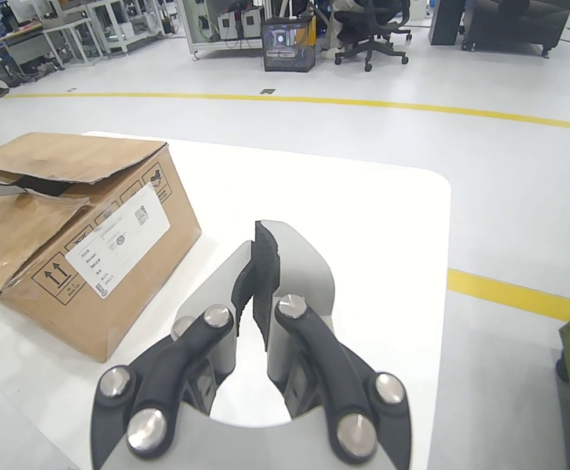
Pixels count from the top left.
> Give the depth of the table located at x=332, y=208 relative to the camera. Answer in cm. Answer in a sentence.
The distance from the camera to the table located at x=332, y=208 is 47.5 cm.
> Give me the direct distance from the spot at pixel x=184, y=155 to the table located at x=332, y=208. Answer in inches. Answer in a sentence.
Between the spot at pixel x=184, y=155 and the table located at x=332, y=208, the distance is 15.2 in.
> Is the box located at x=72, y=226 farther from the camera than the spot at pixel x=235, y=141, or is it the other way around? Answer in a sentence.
Comparing how far the box located at x=72, y=226 and the spot at pixel x=235, y=141 are from the camera, the farther is the spot at pixel x=235, y=141.
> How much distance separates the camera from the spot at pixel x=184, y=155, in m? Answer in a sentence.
The range from the camera to the spot at pixel x=184, y=155 is 0.643 m.
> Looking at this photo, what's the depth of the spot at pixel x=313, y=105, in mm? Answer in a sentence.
Along the camera's viewing axis, the spot at pixel x=313, y=105 is 2147 mm out.
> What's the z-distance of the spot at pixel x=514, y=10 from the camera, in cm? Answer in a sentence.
The estimated depth of the spot at pixel x=514, y=10 from the camera is 238.0 cm.
